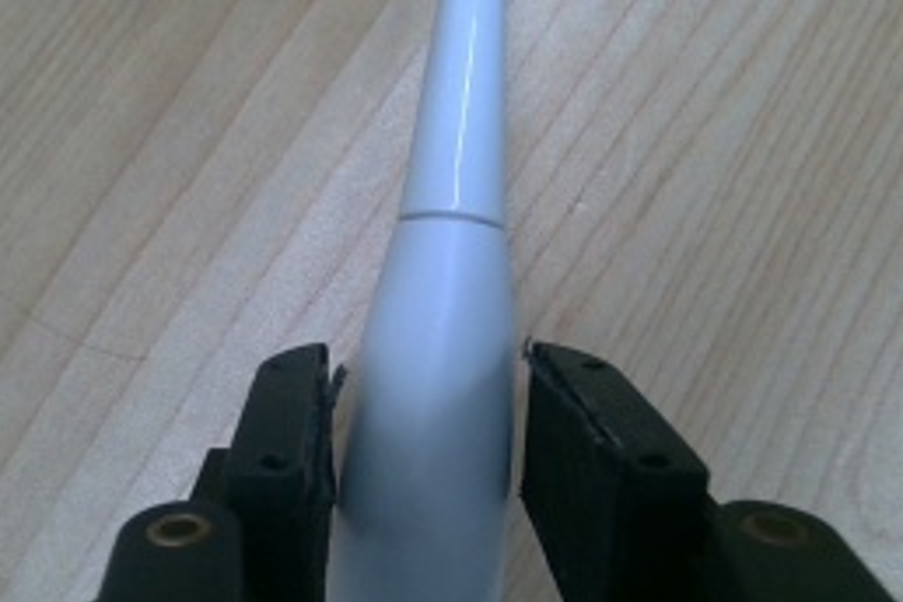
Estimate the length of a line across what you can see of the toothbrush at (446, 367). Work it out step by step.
Real size ≈ 1.9 cm
Opposite edges: (362, 359), (512, 374)
Apparent size = √((512 − 362)² + (374 − 359)²) = 151 px
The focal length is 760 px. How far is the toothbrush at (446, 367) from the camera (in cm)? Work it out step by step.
Depth = focal length × real size ÷ apparent size = 760 × 1.9 ÷ 151 = 9.6 cm
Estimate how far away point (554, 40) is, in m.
0.12
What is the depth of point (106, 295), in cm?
12.7
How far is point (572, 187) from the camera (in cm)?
12.3
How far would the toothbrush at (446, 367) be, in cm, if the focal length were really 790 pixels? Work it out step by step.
Depth = focal length × real size ÷ apparent size = 790 × 1.9 ÷ 151 = 9.9 cm
